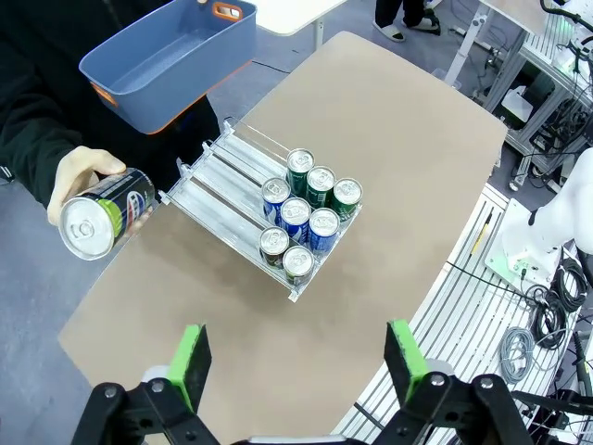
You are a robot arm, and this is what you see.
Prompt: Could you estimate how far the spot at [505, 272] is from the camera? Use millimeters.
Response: 794 millimeters or so.

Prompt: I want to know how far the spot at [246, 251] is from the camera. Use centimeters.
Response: It's about 68.5 centimeters away.

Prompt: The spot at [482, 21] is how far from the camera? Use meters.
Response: The depth is 1.188 meters.

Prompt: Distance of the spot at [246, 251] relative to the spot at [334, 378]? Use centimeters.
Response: Just about 31.3 centimeters.

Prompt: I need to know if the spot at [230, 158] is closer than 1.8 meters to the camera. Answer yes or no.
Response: Yes

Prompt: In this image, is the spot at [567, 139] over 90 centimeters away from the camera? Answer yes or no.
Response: Yes

